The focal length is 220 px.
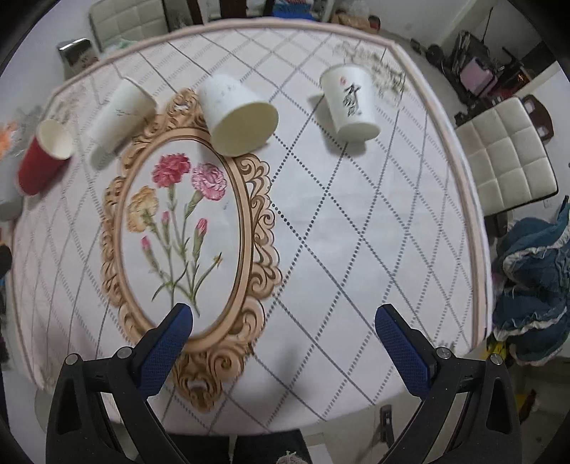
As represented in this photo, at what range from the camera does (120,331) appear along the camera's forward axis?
0.615 ft

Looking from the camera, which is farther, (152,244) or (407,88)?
(407,88)

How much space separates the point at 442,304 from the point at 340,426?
214 mm

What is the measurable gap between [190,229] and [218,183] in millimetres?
57

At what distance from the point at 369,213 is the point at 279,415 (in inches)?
10.13

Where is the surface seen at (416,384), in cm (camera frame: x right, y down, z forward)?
(5.2, 5.5, 6.0)

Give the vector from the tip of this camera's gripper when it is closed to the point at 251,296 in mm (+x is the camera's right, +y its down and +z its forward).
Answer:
(-33, 16, 83)

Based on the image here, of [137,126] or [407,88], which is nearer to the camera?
[137,126]

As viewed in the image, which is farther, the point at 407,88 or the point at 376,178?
the point at 407,88

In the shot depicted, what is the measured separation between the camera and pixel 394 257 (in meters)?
0.236

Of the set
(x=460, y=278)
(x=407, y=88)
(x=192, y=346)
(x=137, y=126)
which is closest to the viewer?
(x=192, y=346)

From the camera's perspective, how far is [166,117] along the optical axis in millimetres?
227

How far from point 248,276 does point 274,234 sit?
5.0 cm

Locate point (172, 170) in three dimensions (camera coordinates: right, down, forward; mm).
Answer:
(-127, -83, 219)

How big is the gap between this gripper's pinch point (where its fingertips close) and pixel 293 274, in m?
0.091

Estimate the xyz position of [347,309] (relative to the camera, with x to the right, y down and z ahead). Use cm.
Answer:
(6.9, 7.1, 22.1)

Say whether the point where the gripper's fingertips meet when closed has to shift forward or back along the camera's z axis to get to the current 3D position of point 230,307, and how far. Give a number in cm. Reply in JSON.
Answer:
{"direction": "forward", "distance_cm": 7.9}

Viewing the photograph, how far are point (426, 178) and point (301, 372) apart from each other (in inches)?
11.98

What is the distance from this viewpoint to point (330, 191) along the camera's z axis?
23.7 cm

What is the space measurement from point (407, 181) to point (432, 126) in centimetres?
15.8

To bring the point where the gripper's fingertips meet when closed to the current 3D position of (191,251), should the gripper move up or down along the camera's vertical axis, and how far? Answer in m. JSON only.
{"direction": "up", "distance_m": 0.027}

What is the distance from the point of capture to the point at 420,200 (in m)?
0.253

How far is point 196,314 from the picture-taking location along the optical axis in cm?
20.3

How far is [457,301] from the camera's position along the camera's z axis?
0.242 meters

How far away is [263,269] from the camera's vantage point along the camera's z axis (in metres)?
0.217

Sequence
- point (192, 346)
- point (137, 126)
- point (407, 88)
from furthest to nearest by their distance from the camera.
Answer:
point (407, 88)
point (137, 126)
point (192, 346)

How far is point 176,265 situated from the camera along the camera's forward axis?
0.679 ft
